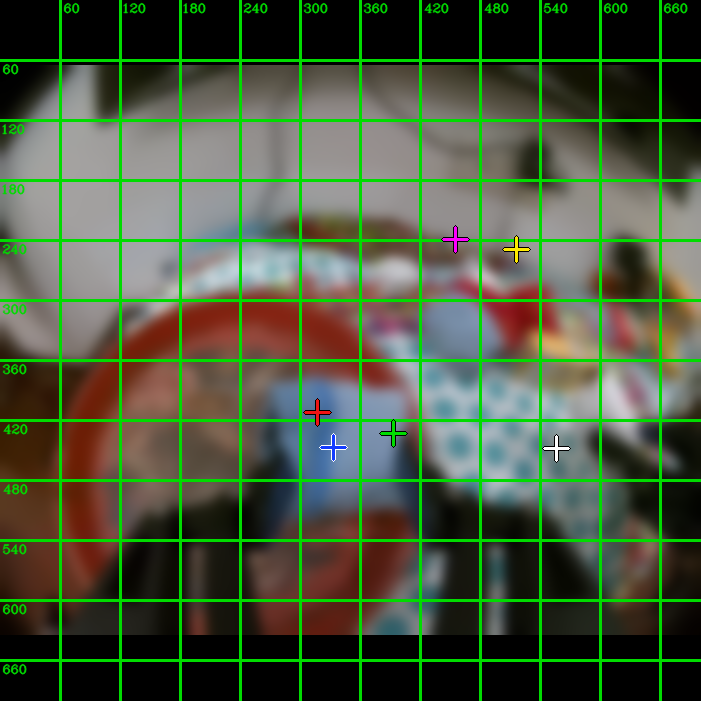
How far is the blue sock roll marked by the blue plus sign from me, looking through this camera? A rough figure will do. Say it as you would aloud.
ten centimetres
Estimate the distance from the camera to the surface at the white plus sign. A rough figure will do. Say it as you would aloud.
nineteen centimetres
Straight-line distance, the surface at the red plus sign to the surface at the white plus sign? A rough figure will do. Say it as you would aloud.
twenty-four centimetres
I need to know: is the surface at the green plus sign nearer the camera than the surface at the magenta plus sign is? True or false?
true
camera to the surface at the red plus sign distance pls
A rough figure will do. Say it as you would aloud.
ten centimetres
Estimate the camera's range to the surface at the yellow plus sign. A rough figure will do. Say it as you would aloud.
thirty-seven centimetres
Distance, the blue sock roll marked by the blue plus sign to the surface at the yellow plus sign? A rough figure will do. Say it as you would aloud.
forty-six centimetres
